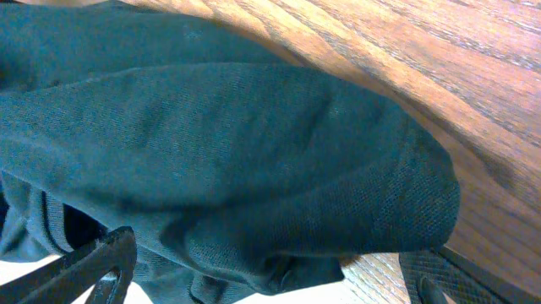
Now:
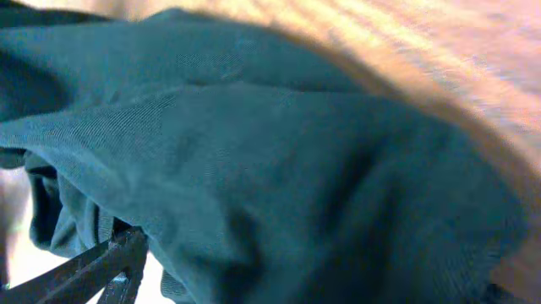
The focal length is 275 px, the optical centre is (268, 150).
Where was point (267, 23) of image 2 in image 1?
[211, 13]
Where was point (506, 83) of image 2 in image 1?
[407, 66]
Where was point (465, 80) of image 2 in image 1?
[378, 64]
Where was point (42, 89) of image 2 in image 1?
out of view
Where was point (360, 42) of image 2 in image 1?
[295, 33]
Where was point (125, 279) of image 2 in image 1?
on the gripper
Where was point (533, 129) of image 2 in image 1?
[426, 102]
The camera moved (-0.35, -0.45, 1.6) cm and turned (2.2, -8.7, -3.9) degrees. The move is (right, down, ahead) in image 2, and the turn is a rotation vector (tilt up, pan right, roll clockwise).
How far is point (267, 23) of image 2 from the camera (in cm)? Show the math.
Same point in image 1: (211, 13)
Lens distortion: small
With the camera's turn undone = (211, 13) rotated by (-2.2, 8.7, 3.9) degrees = (263, 26)
Disparity in x = 263 - 267 = -4 px, too small to triangulate
Estimated depth ~ 18.1 cm
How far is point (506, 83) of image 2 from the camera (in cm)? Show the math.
Same point in image 1: (407, 66)
Lens distortion: small
With the camera's turn undone = (407, 66) rotated by (-2.2, 8.7, 3.9) degrees = (468, 82)
Disparity in x = 468 - 506 = -38 px
Pixels from centre = 468 - 268 = 200 px
Depth = (focal length * move right - pixels from centre * move ahead) / disparity = (275 * (-0.35) - 200 * 1.6) / (-38) = (-96.25 - 320) / (-38) = -416.25 / (-38) = 11.0 cm
